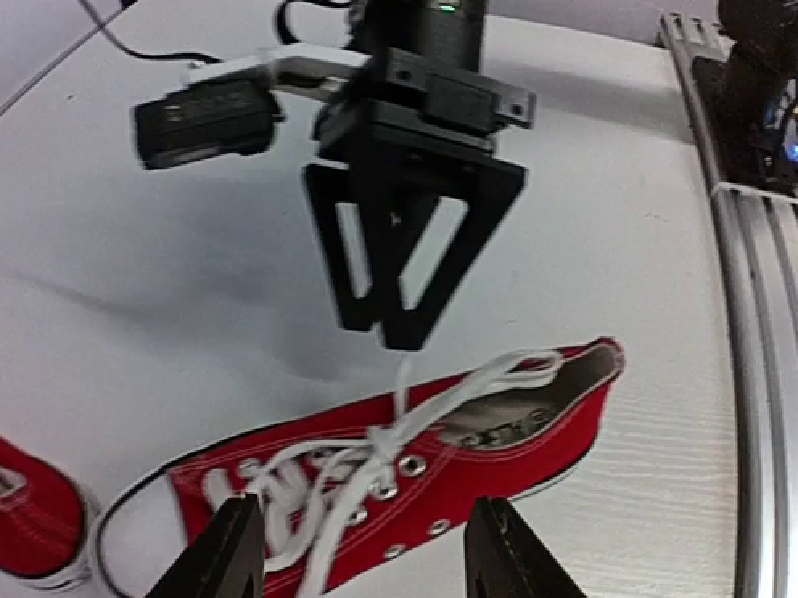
[request] The shoe @ (359, 483) — how far ahead of the fingertips along the approach axis?
[reply] 3.0 in
[request] aligned with the shoe @ (359, 483) within 2 in?
[reply] nope
